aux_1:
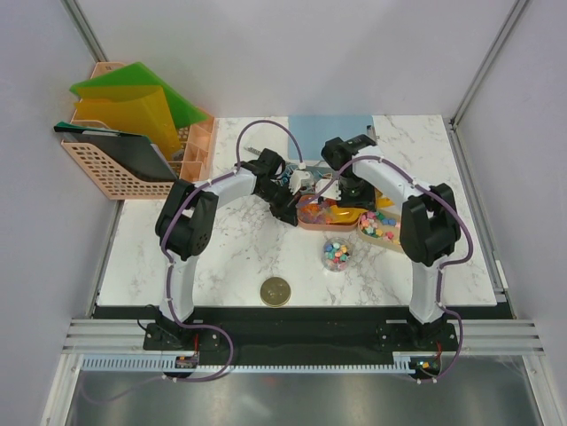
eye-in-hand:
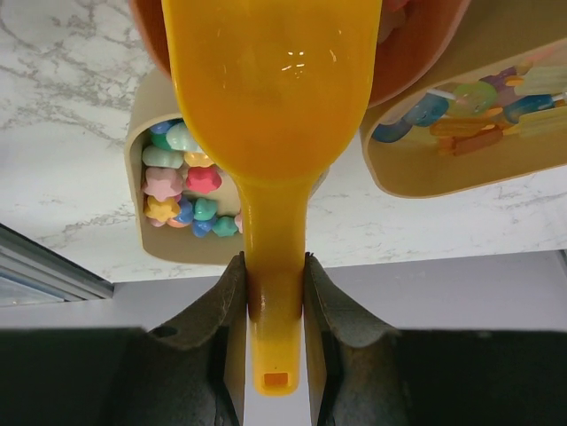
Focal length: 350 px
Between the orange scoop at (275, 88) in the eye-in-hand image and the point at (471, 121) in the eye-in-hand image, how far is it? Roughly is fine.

Approx. 153 mm.

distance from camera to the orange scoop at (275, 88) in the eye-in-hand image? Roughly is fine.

Approx. 84 mm.

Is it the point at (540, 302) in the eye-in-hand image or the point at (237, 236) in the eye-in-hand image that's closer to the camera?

The point at (237, 236) in the eye-in-hand image.

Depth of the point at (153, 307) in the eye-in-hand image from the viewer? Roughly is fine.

Approx. 541 mm.

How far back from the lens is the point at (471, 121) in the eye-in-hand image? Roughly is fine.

Approx. 191 mm.

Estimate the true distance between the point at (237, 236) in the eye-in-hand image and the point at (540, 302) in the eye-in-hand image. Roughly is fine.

Approx. 481 mm.

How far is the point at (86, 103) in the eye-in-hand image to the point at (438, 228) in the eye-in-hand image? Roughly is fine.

Approx. 345 mm.

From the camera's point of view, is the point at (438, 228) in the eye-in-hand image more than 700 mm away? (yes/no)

No.

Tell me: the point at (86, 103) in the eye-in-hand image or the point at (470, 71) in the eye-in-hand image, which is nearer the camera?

The point at (470, 71) in the eye-in-hand image.

